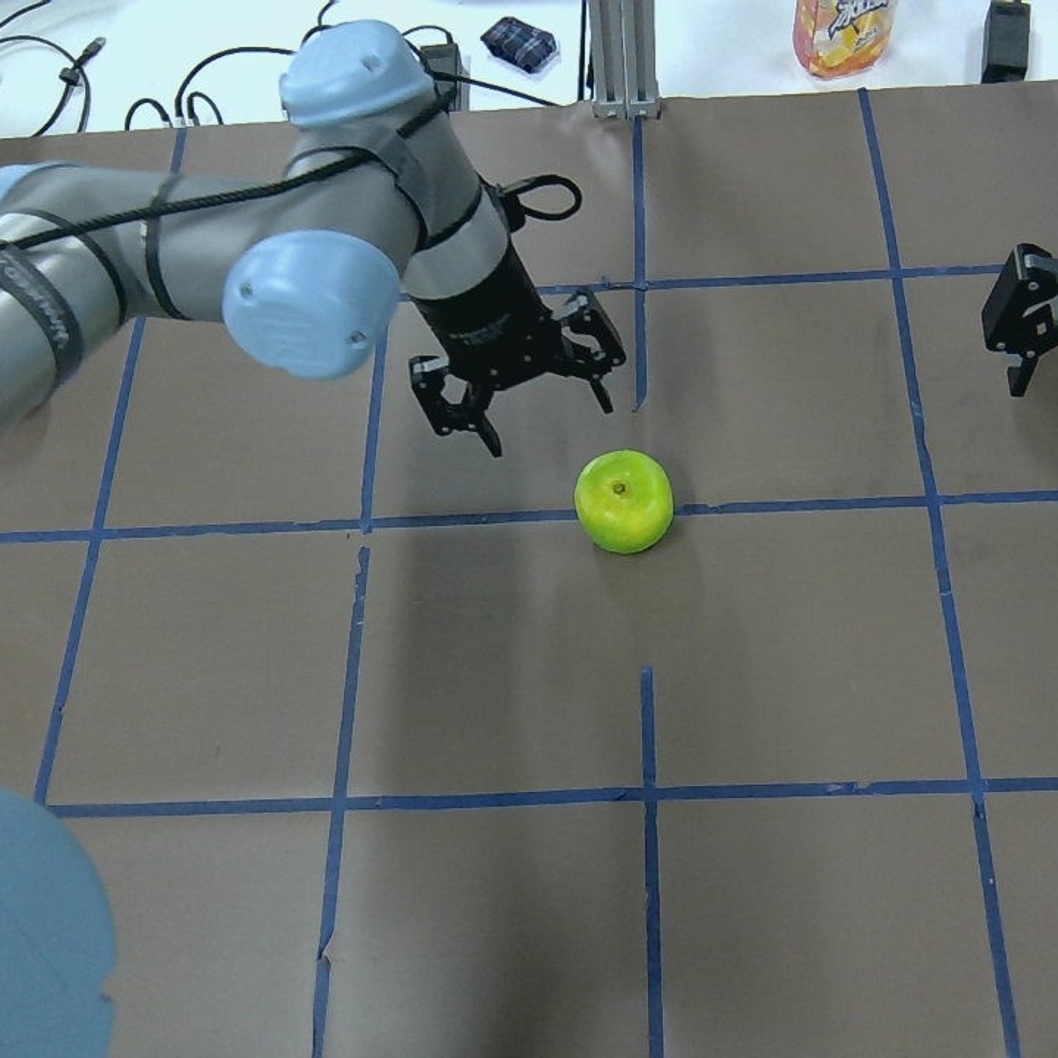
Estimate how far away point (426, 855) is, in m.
0.774
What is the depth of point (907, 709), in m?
0.801
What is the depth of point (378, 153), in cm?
52.7
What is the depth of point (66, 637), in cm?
86.6
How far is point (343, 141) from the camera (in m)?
0.526
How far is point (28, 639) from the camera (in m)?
0.869
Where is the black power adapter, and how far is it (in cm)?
(1007, 25), 117.4 cm
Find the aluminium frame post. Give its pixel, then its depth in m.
(623, 55), 0.995 m
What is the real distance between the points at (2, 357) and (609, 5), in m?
0.700
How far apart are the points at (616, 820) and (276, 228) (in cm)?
48.8
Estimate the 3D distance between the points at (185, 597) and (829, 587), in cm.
54.2
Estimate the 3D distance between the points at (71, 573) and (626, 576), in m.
0.482
